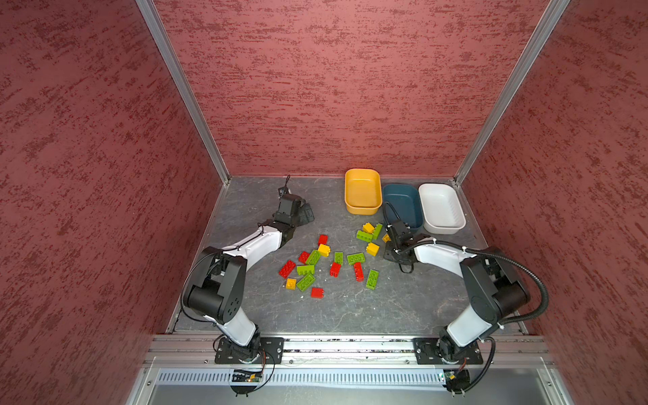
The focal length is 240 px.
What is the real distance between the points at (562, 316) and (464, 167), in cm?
69.6
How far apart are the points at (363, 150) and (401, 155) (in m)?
0.185
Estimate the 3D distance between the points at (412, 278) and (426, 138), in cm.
60.8
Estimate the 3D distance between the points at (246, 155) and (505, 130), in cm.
111.4
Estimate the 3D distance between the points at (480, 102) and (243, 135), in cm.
99.4
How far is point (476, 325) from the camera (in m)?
0.556
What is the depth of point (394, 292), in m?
0.876
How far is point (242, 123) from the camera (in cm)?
103.3
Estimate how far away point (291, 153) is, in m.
1.156
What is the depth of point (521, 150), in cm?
87.6
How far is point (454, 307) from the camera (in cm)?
84.6
